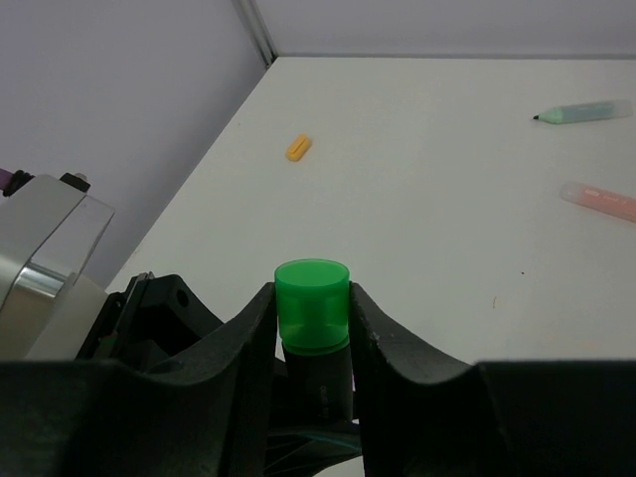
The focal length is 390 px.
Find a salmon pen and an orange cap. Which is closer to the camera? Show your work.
Salmon pen: pixel (601, 199), depth ≈ 41.3 cm
Orange cap: pixel (299, 148), depth ≈ 60.8 cm
Comparison: 41.3 < 60.8
Answer: salmon pen
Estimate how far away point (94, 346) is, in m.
0.141
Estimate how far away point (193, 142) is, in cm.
74.3
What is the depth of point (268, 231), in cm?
55.2
